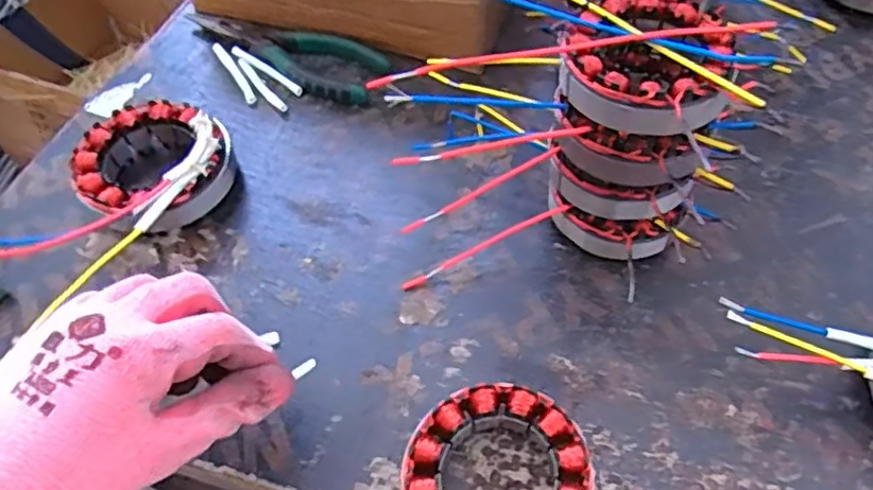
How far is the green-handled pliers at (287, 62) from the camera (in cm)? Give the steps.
Edge pixels: (195, 15), (391, 71)
Actual span parallel to the image plane ≈ 15.1 cm
Apparent span = √((391 - 195)² + (71 - 15)²) = 204 px
Focal length ≈ 660 px
Distance from the camera = focal length · actual span / apparent span = 660 · 15.1 / 204 = 48.9 cm
